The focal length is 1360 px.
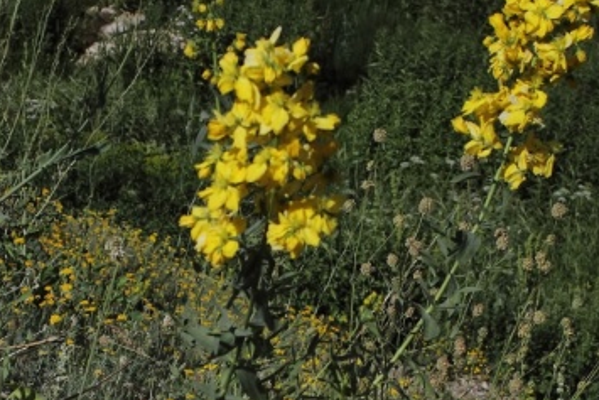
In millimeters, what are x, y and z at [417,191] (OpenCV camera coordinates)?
(561, -39, 6484)

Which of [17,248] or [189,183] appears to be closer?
[17,248]

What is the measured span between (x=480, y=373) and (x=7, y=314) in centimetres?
194

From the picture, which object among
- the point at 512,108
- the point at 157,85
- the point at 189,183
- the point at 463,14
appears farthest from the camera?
the point at 463,14

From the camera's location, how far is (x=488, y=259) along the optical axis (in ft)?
14.7

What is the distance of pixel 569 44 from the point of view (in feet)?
8.19

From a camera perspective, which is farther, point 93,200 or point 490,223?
point 93,200

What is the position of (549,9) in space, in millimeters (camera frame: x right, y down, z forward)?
(448, -342, 2464)

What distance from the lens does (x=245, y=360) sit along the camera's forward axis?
202 centimetres

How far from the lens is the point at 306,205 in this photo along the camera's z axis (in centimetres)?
186

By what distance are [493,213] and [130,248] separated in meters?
2.39

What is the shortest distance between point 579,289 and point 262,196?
3.86 metres

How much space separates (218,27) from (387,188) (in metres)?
3.33

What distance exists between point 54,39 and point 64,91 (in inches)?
58.4

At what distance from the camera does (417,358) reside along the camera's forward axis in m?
2.70

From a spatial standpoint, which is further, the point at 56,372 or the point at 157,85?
the point at 157,85

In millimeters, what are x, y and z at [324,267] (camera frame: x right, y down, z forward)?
(102, 274, 5505)

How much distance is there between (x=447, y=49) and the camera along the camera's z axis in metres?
7.65

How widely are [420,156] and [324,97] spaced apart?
1271mm

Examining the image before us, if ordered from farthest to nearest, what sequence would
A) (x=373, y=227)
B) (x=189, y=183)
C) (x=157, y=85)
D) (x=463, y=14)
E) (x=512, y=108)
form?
(x=463, y=14) → (x=157, y=85) → (x=189, y=183) → (x=373, y=227) → (x=512, y=108)

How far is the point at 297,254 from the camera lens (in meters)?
1.87

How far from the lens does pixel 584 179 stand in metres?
7.40

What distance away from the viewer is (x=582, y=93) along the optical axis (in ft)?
25.6
